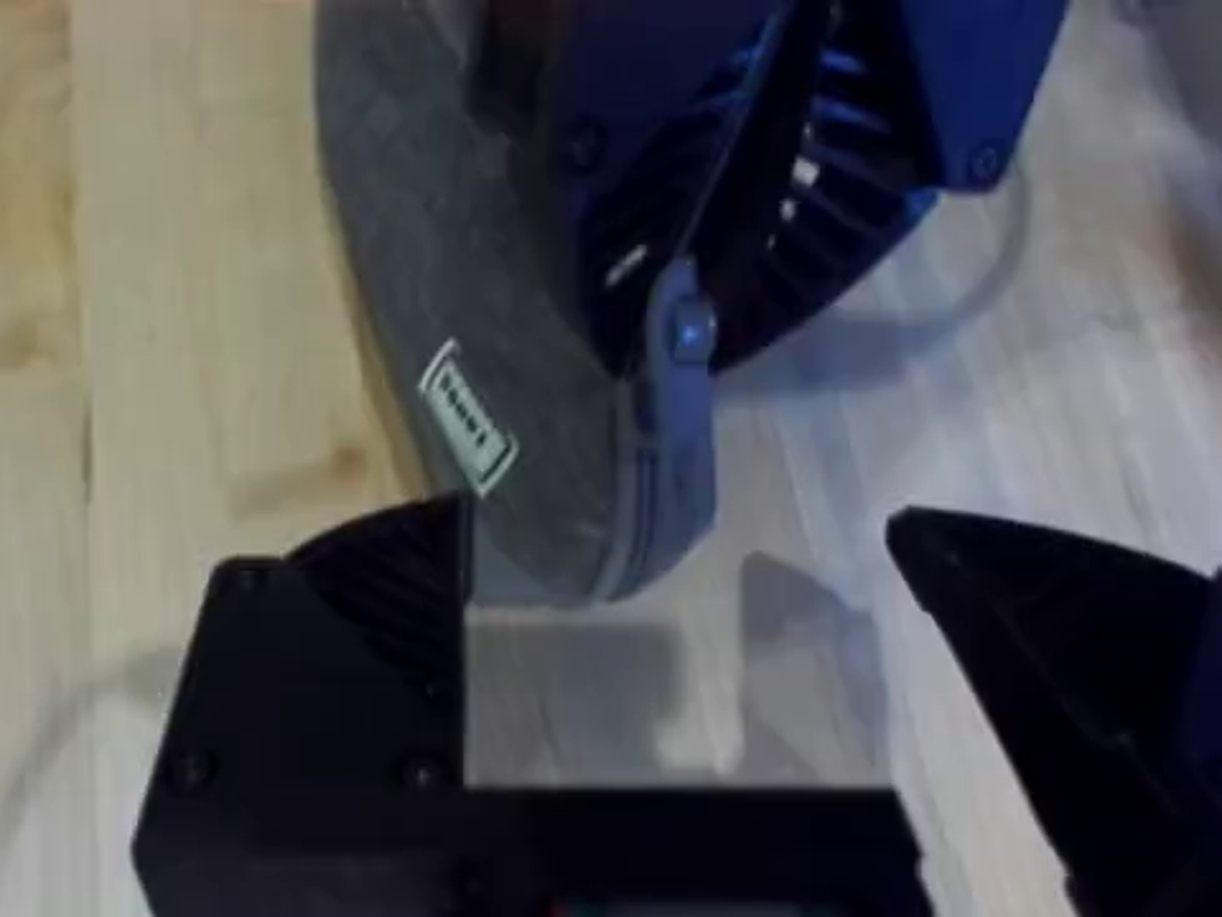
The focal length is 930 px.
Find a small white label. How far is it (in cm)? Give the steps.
Pixel: (479, 444)
Endpoints: (431, 360), (502, 478)
Apparent span = √((502 − 431)² + (478 − 360)²) = 138 px
Actual span ≈ 3.9 cm
Depth = focal length × actual span / apparent span = 930 × 3.9 / 138 = 26.3 cm
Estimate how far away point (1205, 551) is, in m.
0.305
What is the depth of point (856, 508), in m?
0.306
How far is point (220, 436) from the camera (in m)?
0.306
